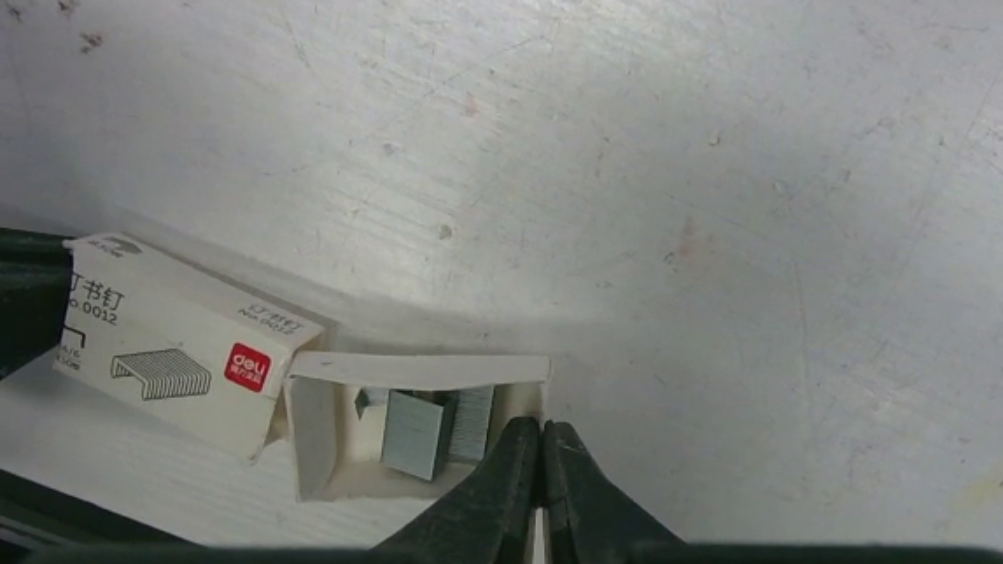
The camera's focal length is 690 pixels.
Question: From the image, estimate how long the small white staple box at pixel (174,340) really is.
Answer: It's about 49 mm long.

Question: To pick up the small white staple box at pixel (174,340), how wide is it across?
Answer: roughly 32 mm

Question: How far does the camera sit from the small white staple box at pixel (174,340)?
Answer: Approximately 141 mm.

